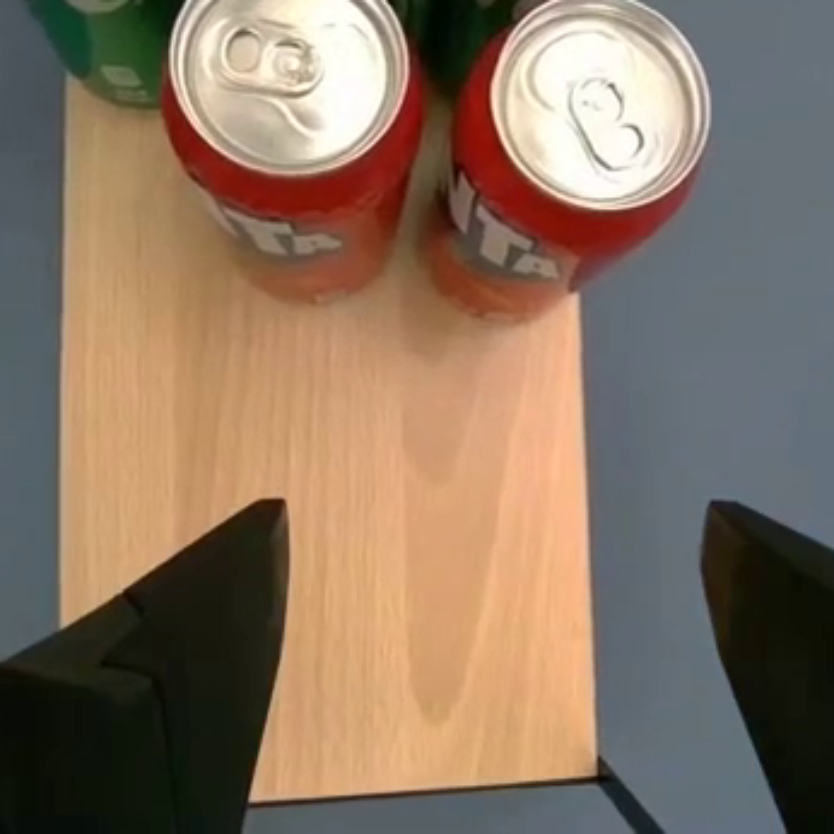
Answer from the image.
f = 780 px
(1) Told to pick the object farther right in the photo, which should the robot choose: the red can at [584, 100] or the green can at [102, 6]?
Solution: the red can
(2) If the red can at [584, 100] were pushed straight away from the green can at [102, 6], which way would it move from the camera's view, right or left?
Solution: right
